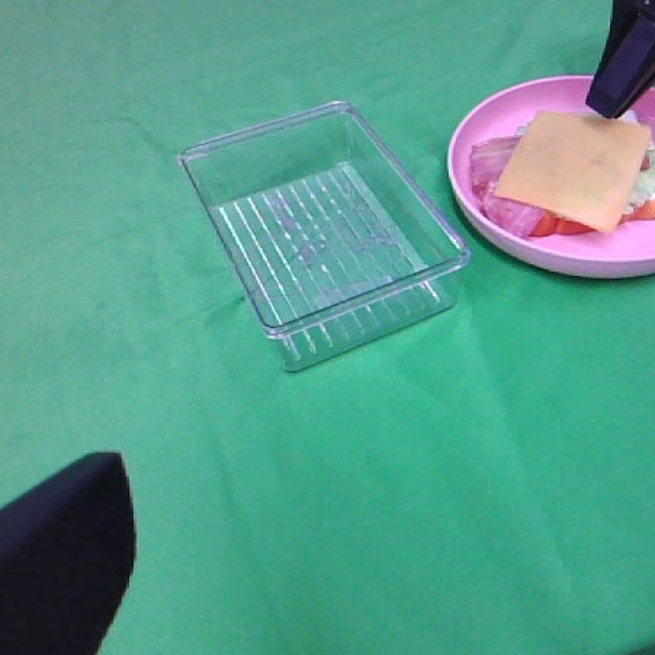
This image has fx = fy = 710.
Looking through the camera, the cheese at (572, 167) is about 509 mm away.
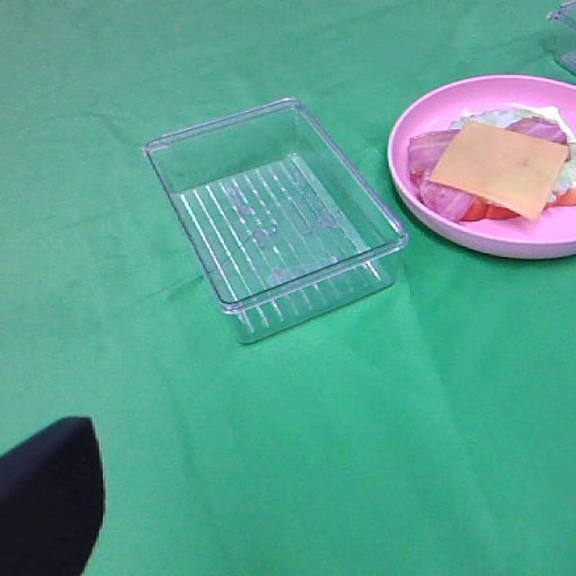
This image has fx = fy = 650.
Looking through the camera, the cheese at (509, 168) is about 505 mm away.
